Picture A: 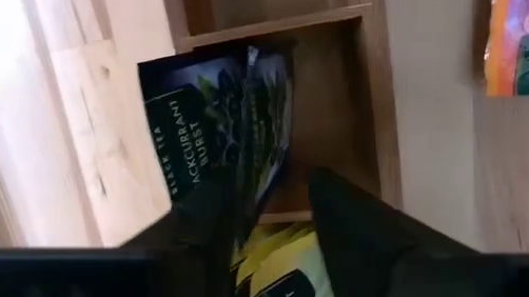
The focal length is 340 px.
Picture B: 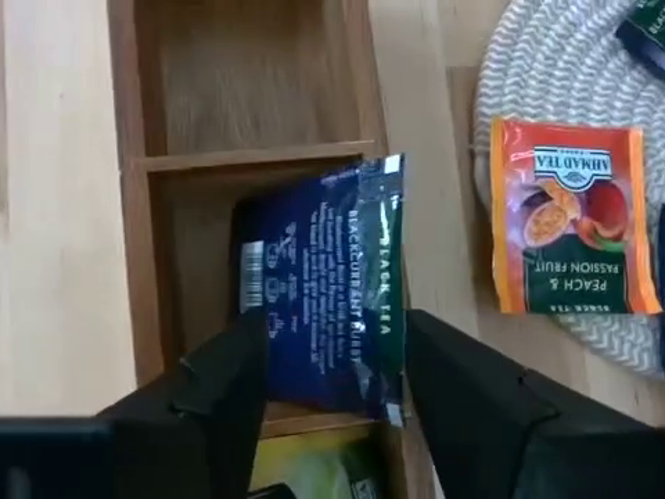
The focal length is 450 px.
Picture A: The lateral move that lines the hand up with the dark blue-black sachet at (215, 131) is 2.2 cm to the left.
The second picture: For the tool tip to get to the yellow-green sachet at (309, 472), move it 0.9 cm to the left, 4.0 cm down and 0.5 cm back.
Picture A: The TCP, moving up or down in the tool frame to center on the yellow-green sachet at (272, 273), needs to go 4.1 cm down.
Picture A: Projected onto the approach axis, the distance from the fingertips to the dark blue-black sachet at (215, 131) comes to 1.2 cm.
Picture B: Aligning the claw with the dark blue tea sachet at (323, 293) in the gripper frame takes 0.5 cm to the left and 0.1 cm up.
